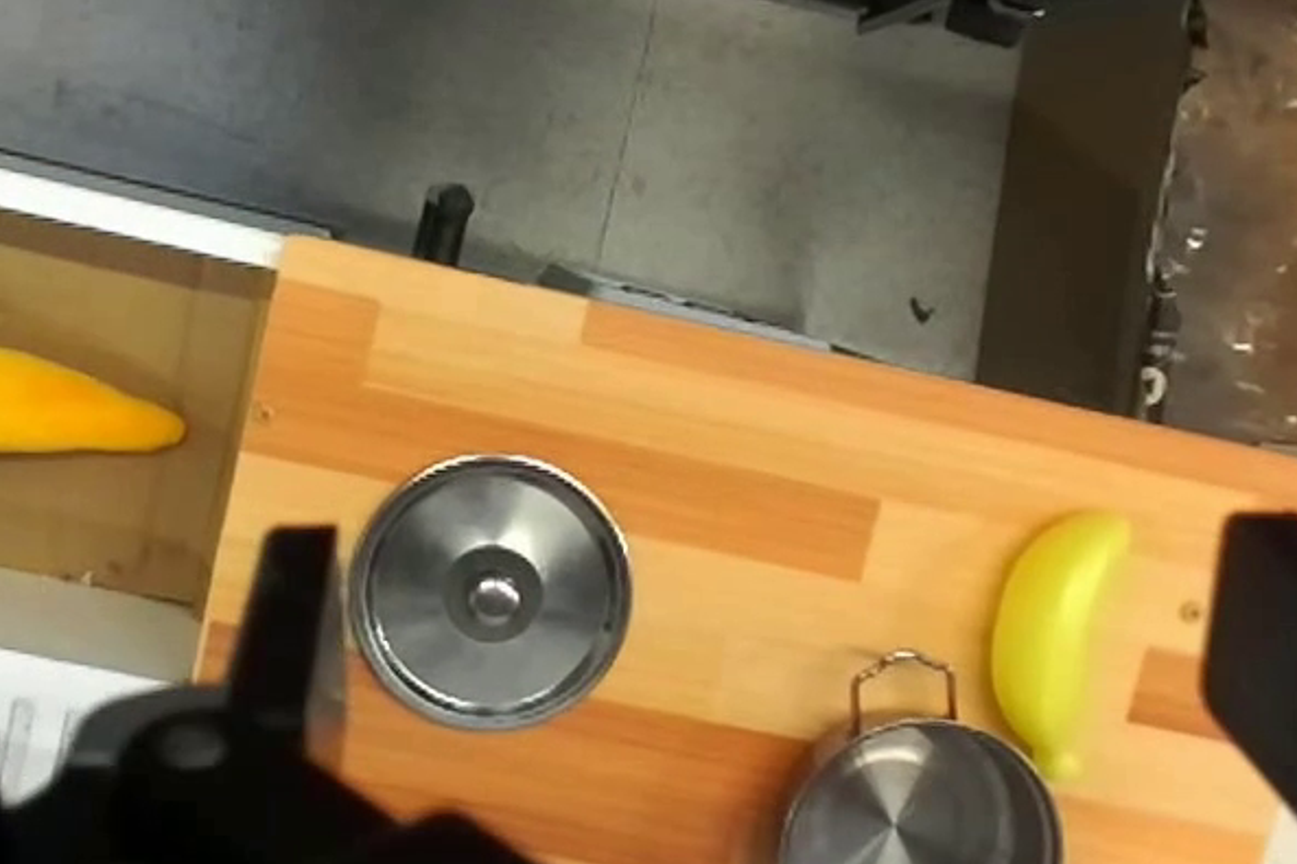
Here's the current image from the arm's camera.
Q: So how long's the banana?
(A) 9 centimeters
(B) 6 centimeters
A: (A)
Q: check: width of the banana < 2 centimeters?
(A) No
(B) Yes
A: (A)
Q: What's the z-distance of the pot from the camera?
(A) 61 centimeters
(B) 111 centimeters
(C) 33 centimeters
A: (A)
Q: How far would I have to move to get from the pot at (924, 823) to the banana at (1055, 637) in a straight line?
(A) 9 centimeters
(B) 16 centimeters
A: (A)
